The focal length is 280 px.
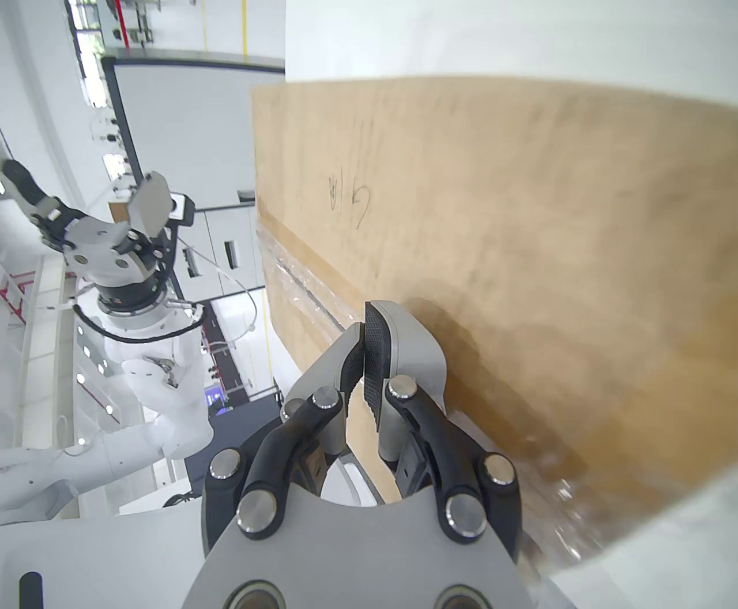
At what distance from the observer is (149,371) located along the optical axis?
35.9 centimetres

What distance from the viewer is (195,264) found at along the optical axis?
2.817ft

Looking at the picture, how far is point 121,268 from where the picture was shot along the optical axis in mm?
271

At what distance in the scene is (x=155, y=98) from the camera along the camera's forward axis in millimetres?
575

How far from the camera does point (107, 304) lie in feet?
0.970

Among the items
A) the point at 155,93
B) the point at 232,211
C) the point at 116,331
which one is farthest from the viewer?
the point at 232,211

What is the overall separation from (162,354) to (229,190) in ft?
1.988

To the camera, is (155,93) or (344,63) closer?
(344,63)

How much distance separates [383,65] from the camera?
0.306m

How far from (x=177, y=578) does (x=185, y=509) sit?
0.311ft

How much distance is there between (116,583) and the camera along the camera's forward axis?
1.002 feet

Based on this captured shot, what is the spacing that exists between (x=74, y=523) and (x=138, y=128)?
747 millimetres

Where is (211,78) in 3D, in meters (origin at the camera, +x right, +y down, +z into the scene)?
(-0.372, -0.528, 0.613)

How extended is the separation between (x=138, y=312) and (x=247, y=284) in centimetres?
75.5

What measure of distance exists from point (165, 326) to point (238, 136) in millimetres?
624

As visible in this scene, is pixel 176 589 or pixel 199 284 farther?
pixel 199 284

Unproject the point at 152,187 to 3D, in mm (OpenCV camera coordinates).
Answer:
(-197, -106, 243)

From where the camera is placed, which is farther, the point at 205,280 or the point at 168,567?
the point at 205,280

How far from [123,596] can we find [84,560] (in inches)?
2.70

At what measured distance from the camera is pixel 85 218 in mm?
255

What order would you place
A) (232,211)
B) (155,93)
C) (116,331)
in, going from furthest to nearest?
(232,211), (155,93), (116,331)

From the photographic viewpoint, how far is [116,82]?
519 mm

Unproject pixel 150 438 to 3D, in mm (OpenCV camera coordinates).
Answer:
(-390, 236, 483)
